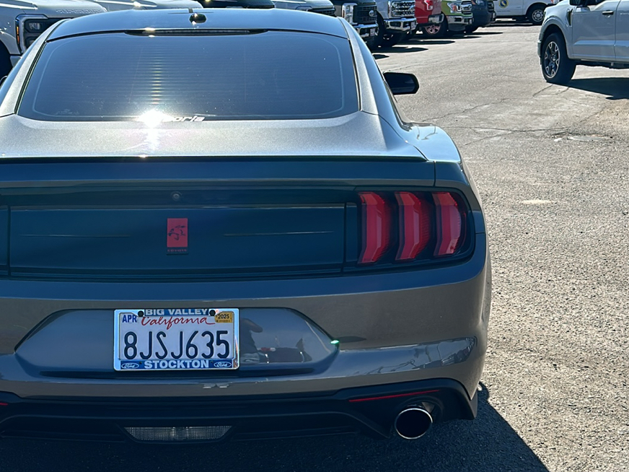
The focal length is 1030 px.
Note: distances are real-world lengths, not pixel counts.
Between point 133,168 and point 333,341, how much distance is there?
753 mm

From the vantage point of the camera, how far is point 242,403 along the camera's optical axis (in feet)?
9.59

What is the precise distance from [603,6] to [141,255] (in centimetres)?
1370

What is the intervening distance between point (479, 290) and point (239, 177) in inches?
32.3

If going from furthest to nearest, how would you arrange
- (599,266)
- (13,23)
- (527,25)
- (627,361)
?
(527,25) > (13,23) > (599,266) > (627,361)

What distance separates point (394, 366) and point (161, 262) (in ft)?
2.43

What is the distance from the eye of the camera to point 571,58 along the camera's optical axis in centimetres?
1641

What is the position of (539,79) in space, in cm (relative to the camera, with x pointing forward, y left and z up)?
(1784, -382, 267)

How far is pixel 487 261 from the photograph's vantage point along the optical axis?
3242mm

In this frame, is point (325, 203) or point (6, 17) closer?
point (325, 203)

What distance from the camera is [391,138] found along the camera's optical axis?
335 centimetres

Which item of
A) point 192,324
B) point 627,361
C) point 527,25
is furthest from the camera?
point 527,25

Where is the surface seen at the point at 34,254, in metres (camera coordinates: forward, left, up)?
(2.94, 0.81, -0.05)

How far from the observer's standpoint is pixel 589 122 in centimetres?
1258

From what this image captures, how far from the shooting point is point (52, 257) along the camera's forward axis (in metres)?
2.94

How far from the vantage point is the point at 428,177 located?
3.09 m

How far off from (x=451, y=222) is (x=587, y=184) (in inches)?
230

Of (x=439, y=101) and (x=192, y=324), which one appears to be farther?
(x=439, y=101)

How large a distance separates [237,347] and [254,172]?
0.50 meters

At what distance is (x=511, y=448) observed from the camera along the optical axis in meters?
3.71

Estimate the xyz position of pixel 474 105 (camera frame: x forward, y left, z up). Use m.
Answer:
(14.22, -2.17, 1.77)

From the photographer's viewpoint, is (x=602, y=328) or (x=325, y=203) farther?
(x=602, y=328)

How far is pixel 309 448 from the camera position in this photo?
3701 mm
